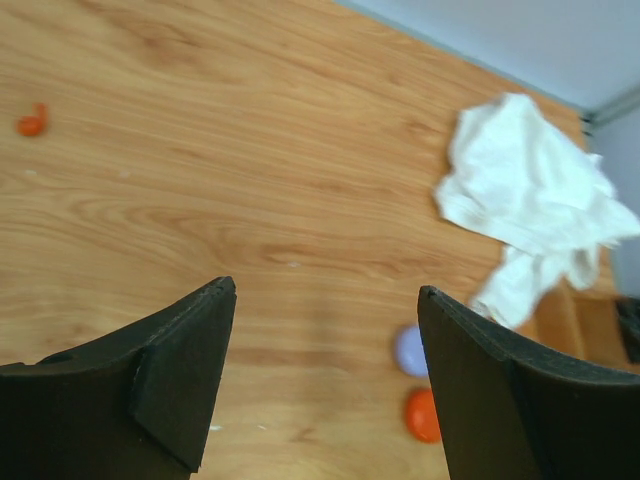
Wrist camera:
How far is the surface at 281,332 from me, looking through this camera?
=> 34.7 centimetres
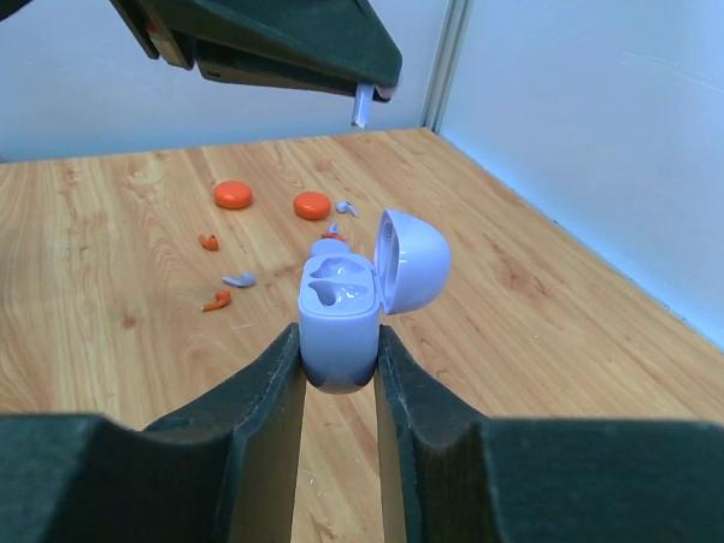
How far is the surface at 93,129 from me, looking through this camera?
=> 66.8 centimetres
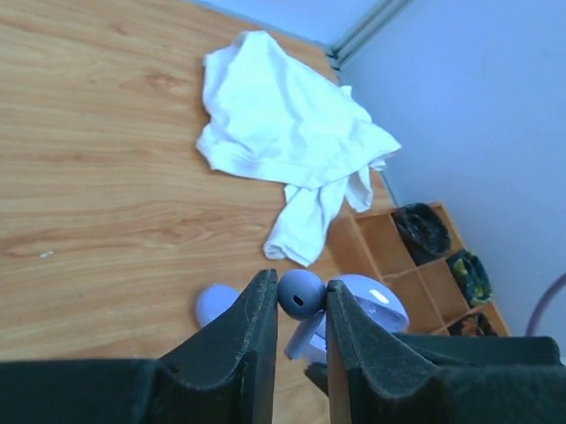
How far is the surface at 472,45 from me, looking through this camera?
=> 73.3 centimetres
